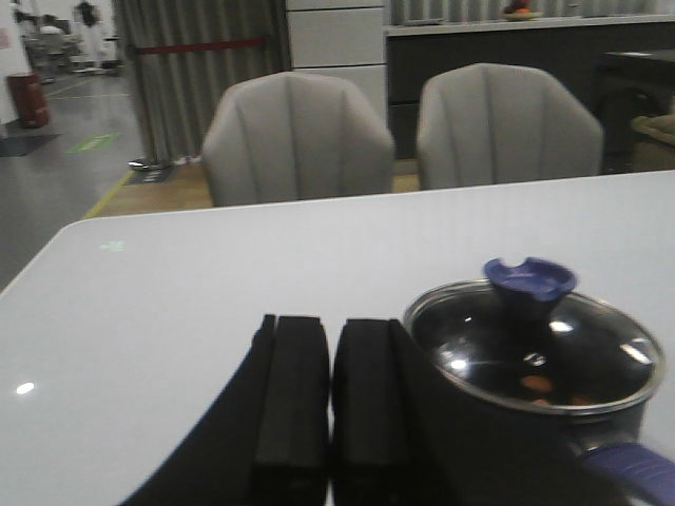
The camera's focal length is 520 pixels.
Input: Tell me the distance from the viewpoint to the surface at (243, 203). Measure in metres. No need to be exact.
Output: Approximately 1.34 m.
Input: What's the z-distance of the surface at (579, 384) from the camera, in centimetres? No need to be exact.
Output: Looks like 31 cm.
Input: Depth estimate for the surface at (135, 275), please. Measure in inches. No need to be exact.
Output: Around 26 in.
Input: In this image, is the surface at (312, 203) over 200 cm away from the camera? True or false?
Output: False.
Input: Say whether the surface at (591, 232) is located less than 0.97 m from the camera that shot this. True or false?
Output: True.
